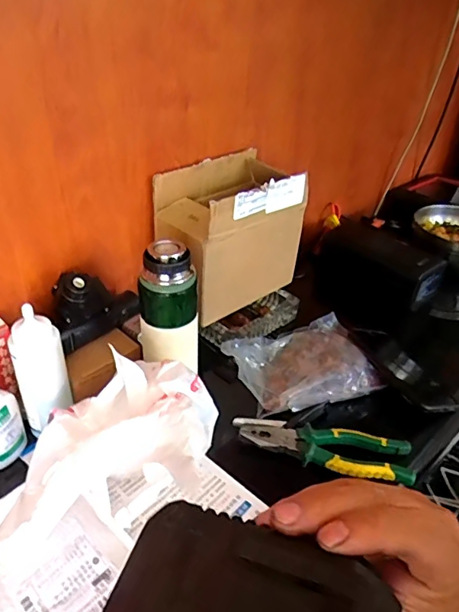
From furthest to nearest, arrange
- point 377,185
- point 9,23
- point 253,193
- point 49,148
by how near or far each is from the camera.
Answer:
1. point 377,185
2. point 253,193
3. point 49,148
4. point 9,23

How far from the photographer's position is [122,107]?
1.851 feet

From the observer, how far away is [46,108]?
1.672ft

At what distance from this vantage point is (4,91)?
18.78 inches

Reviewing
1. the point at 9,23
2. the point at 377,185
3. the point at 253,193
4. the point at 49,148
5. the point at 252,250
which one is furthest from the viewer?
the point at 377,185

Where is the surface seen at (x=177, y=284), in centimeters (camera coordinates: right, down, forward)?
(-5.5, -2.3, 51.5)

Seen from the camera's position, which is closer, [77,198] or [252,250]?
[77,198]

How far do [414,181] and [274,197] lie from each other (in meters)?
0.611

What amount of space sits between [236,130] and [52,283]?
33.9cm

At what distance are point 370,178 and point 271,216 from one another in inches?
17.86

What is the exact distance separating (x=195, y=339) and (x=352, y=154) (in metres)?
0.578

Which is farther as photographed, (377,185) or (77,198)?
(377,185)

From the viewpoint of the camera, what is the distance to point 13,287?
1.832 ft

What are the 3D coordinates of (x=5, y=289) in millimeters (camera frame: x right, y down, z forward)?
(-254, -19, 554)

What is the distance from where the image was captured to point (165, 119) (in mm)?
616

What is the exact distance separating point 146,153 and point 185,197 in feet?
0.254

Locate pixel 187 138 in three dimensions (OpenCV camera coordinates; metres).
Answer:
(-0.057, -0.224, 0.652)

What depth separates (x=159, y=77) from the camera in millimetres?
583

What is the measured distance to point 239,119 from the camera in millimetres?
705

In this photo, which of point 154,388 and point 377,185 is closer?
point 154,388

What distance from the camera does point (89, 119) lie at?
54.1 centimetres

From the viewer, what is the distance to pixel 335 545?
214 millimetres

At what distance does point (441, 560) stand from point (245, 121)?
642 millimetres
